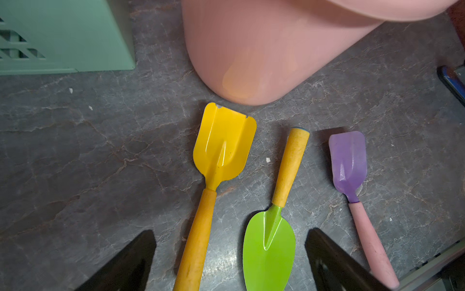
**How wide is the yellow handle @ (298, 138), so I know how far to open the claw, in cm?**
Roughly 2.2 centimetres.

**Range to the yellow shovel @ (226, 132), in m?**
Approximately 0.218 metres.

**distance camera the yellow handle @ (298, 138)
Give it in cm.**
The camera is 21.6 centimetres from the yellow handle @ (298, 138).

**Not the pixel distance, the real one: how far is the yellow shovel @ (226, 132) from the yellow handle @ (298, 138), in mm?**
Close to 94 millimetres.

